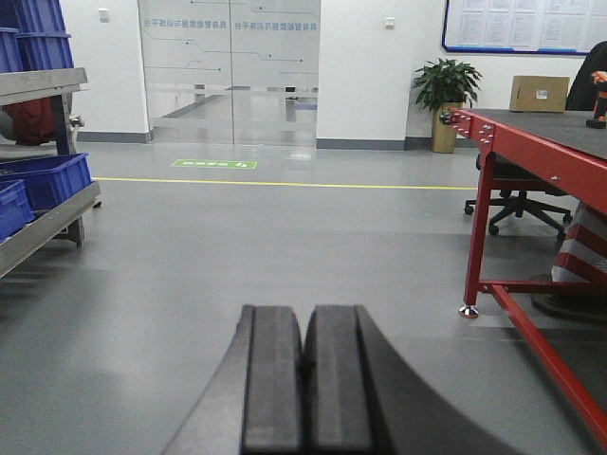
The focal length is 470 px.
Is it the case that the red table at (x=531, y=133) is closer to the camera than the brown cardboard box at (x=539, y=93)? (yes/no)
yes
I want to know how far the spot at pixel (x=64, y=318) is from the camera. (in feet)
5.9 feet
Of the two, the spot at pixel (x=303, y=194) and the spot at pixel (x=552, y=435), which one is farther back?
the spot at pixel (x=303, y=194)
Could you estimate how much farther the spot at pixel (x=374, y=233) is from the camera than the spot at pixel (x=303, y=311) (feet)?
2.7 feet
